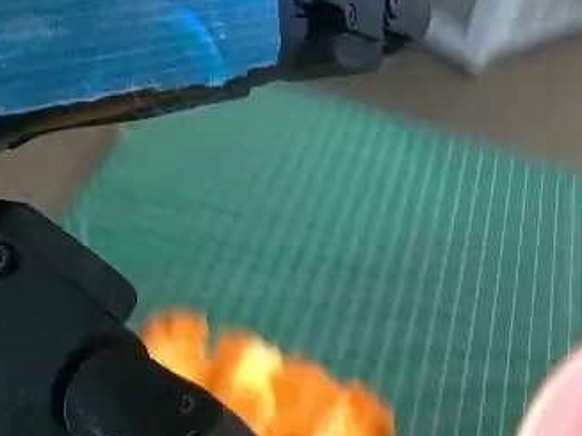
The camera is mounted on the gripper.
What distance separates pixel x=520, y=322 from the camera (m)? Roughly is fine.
0.35 m

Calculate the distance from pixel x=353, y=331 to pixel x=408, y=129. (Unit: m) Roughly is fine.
0.16 m

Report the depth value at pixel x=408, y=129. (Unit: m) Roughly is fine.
0.44 m

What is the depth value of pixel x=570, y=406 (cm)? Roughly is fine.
24 cm

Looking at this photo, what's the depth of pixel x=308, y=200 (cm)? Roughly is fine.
39 cm

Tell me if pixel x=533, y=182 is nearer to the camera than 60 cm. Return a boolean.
true

